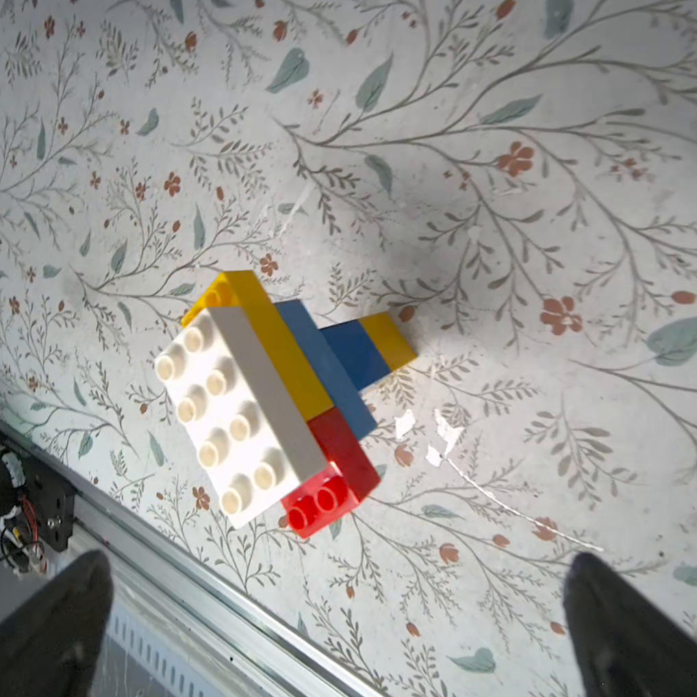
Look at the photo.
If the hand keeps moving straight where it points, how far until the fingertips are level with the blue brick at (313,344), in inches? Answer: Close to 3.9 in.
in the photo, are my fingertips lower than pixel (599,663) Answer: No.
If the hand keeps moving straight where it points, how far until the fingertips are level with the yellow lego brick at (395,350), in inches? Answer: Close to 6.1 in.
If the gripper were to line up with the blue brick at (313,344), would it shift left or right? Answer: The answer is left.
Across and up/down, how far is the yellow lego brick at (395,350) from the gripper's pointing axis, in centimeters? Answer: The in-plane displacement from the gripper axis to the yellow lego brick at (395,350) amounts to 2.7 cm to the right and 4.1 cm down.
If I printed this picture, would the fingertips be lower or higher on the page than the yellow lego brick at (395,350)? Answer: In the picture, the fingertips appear lower than the yellow lego brick at (395,350).
